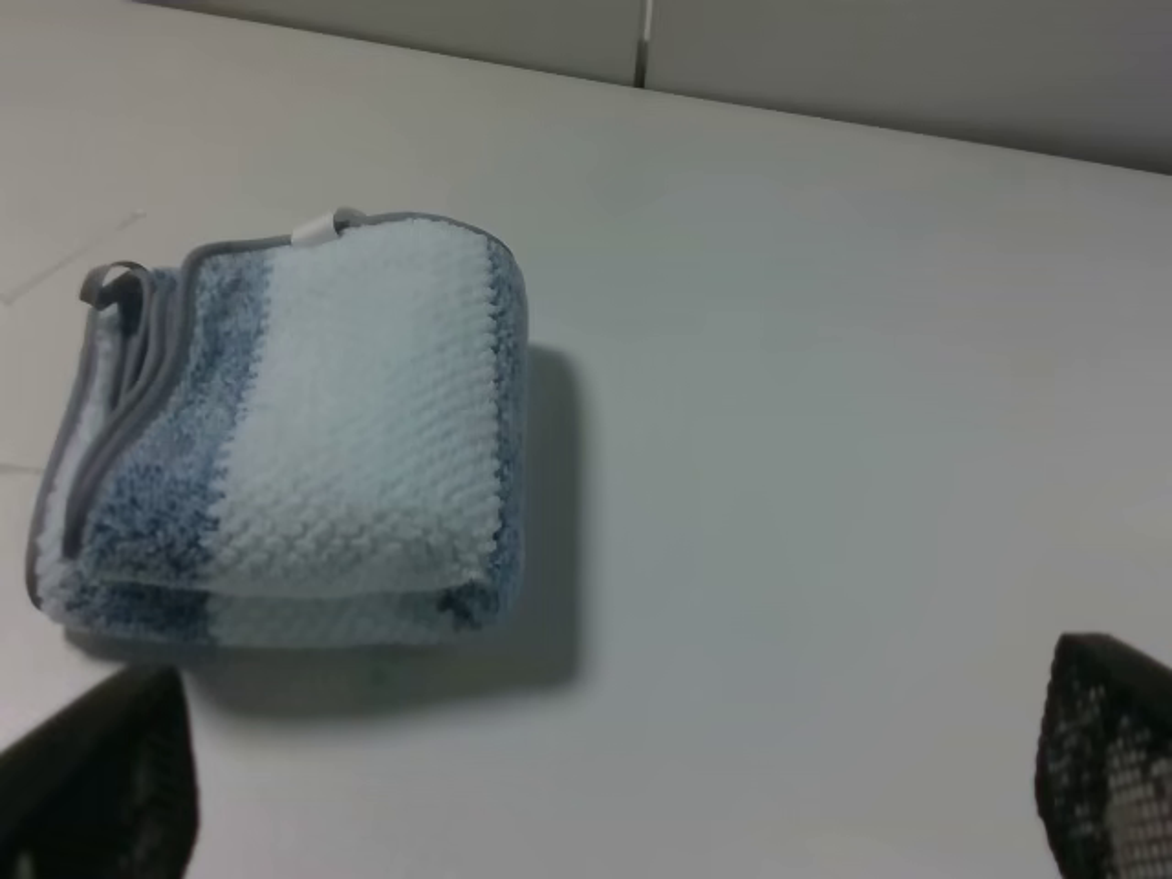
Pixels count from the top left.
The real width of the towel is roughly 174 mm.
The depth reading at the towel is 385 mm.
